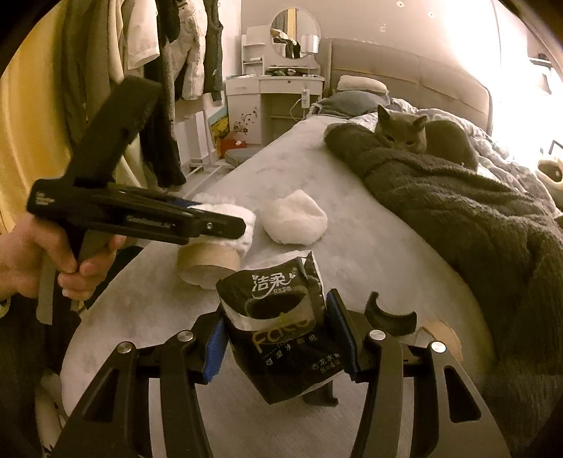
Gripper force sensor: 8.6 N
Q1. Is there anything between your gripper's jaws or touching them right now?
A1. A shiny black packet with pale lettering is between the gripper's jaws, or just beyond them.

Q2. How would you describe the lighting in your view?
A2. Bright at upper right, dimmer in the foreground

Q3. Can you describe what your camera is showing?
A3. A bedroom with a pale-covered bed holding a black packet, crumpled white wads and other small items, a grey cat by a dark blanket, a white dressing table and hanging clothes behind, and a hand holding a black device at the left.

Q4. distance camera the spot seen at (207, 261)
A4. The distance from the camera to the spot seen at (207, 261) is 159 mm.

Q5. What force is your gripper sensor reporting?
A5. 8.6 N

